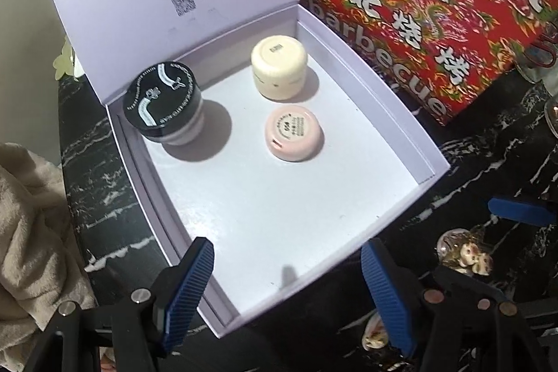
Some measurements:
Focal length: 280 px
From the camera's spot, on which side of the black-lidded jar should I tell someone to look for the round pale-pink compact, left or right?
right

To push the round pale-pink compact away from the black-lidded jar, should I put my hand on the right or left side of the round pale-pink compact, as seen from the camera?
left

